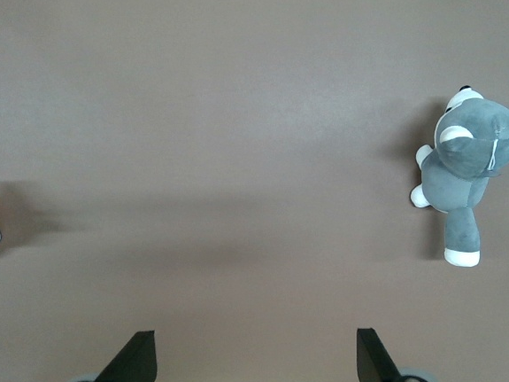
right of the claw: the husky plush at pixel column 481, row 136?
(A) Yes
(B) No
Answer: A
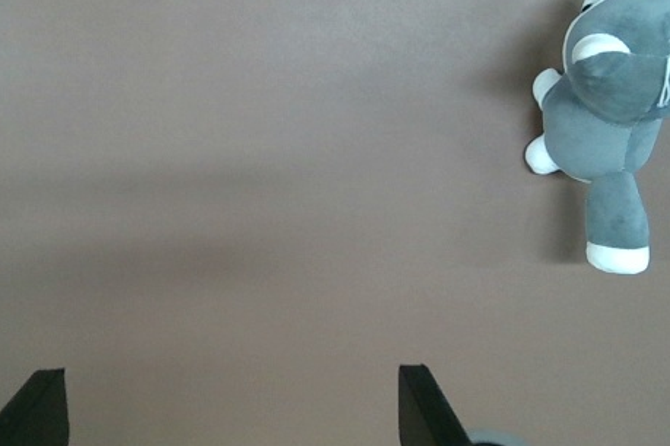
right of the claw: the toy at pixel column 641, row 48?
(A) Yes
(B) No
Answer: A
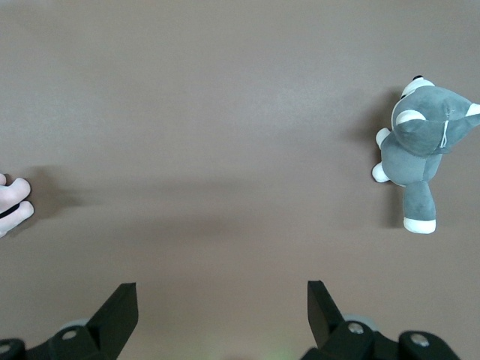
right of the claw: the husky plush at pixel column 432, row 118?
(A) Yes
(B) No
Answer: A
